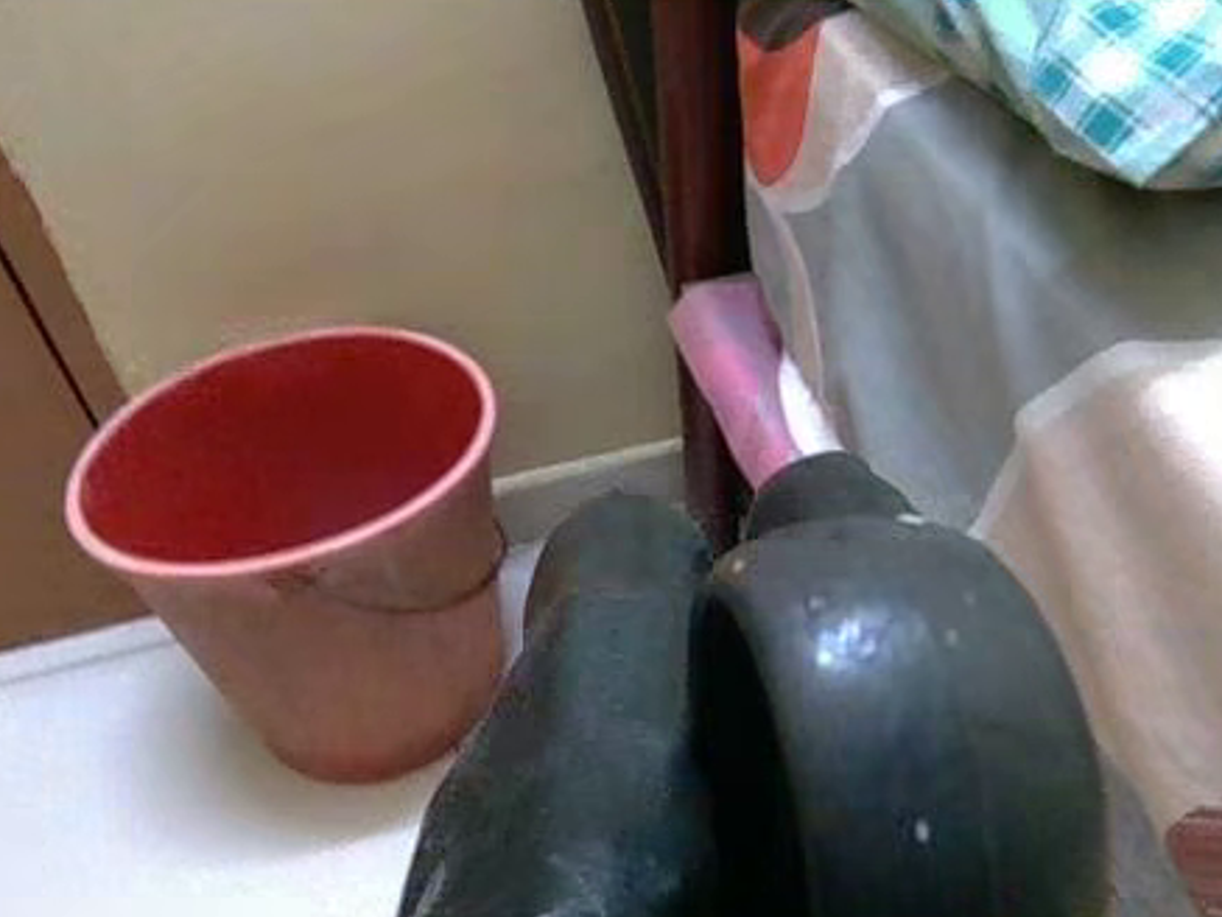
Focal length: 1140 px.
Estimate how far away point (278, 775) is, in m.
0.926
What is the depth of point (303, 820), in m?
0.895
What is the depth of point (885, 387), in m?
0.540
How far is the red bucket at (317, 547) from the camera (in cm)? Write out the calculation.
True span: about 28.1 cm
Edge pixels: (200, 659), (491, 384)
Span in pixels = sqrt((491 - 200)^2 + (659 - 384)^2) = 400 px
Distance from the camera = focal length * true span / span in pixels = 1140 * 28.1 / 400 = 80.1 cm
